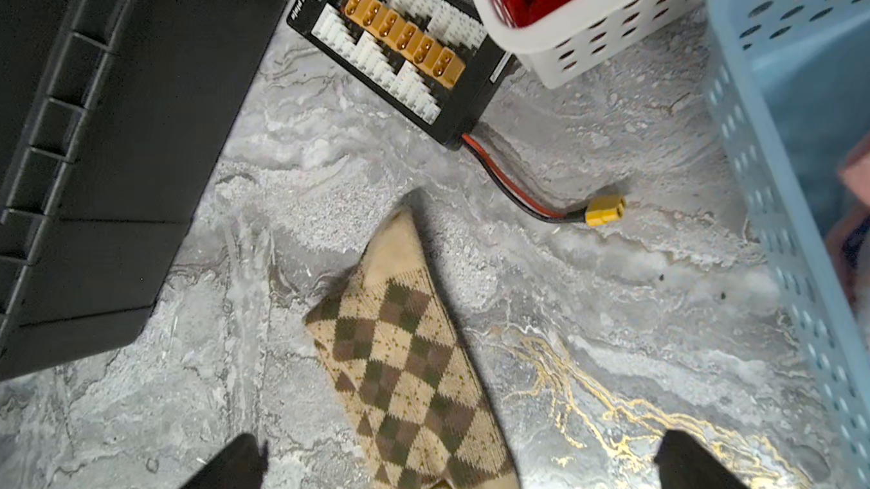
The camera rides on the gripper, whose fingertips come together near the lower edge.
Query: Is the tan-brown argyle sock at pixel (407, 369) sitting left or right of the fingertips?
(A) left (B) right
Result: (A) left
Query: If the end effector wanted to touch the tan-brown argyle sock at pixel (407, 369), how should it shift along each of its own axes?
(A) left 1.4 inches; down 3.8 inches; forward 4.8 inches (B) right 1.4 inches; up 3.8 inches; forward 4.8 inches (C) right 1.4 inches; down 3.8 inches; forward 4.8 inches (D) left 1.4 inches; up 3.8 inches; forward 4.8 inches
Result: (A) left 1.4 inches; down 3.8 inches; forward 4.8 inches
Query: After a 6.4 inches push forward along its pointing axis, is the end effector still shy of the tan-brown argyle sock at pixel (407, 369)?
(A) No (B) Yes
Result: (A) No
